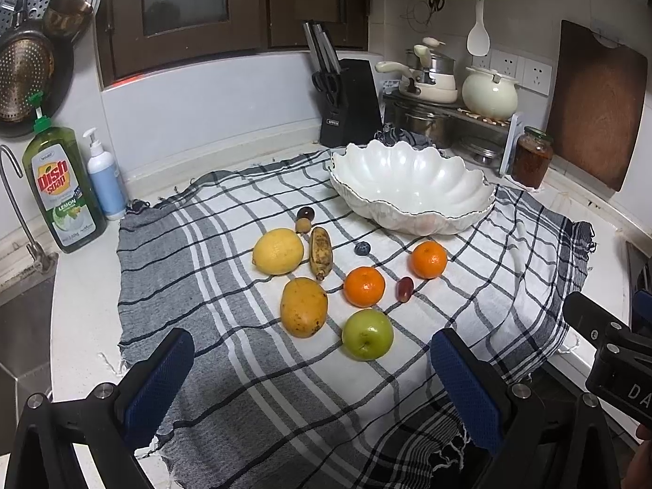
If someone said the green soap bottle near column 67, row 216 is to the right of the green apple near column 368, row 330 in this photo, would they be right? no
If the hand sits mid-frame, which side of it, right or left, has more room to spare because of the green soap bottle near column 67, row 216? right
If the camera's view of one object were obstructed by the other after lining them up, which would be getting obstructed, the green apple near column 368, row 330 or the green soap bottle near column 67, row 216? the green soap bottle
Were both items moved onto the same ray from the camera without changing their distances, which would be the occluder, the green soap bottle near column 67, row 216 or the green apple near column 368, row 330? the green apple
